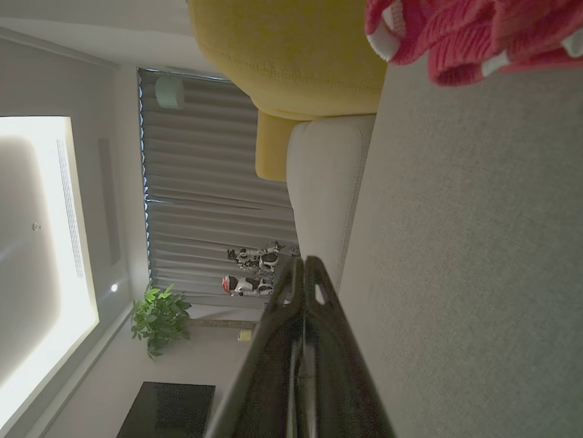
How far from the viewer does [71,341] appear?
3.037m

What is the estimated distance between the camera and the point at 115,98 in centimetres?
356.7

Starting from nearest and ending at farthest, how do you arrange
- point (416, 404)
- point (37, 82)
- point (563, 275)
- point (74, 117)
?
1. point (563, 275)
2. point (416, 404)
3. point (37, 82)
4. point (74, 117)

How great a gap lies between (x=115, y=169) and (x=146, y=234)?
0.886 m

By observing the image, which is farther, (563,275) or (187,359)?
(187,359)

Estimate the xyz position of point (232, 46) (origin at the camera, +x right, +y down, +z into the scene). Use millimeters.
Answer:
(-93, -271, 494)

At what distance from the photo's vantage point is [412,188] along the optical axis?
0.837 feet

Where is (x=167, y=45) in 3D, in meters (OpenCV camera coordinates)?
(-0.795, -1.112, 2.020)

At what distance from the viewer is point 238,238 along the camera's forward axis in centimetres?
411.3

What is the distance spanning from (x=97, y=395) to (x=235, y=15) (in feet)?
11.630

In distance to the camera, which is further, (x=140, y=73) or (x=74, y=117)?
(x=140, y=73)

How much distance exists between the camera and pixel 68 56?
104.91 inches

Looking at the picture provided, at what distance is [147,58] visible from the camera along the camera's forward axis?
2.686 metres

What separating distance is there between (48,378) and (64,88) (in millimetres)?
2621

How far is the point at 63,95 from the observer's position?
274.2 cm

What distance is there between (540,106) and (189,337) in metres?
4.050

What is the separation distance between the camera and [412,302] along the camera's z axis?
0.751 feet

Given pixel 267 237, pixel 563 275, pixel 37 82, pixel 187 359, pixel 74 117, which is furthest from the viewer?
pixel 267 237

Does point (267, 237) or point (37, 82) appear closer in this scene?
point (37, 82)

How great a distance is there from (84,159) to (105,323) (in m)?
2.020

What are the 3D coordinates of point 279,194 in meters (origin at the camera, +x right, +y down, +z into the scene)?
(-0.159, -0.310, 3.967)

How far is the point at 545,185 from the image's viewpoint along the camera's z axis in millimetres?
135

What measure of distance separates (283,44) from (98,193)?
3.672 metres
